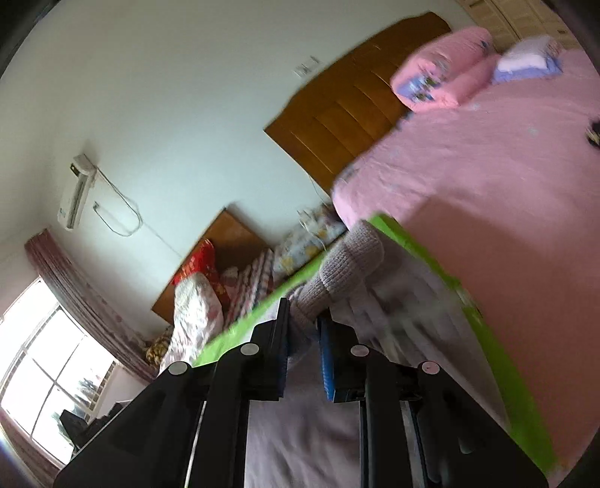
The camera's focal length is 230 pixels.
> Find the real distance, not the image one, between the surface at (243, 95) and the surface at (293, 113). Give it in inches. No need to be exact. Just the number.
16
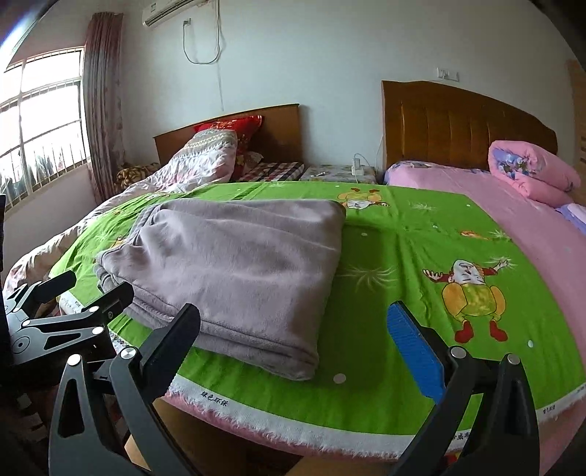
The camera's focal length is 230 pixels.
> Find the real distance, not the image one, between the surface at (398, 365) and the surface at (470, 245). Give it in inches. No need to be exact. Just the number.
10
